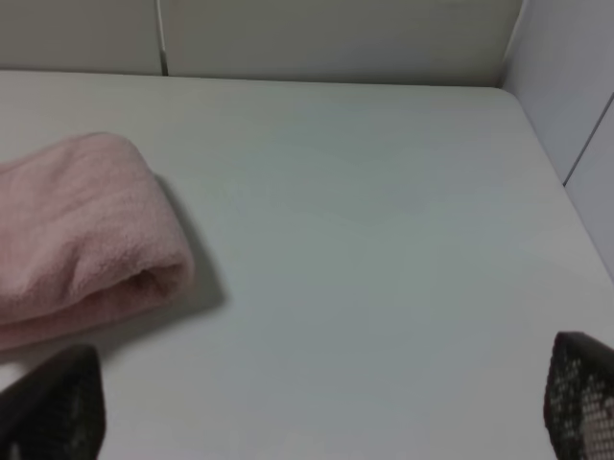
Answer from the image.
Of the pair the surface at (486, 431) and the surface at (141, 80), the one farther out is the surface at (141, 80).
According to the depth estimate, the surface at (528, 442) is 39cm from the camera.
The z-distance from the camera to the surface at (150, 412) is 38cm.
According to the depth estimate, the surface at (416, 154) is 59cm from the camera.
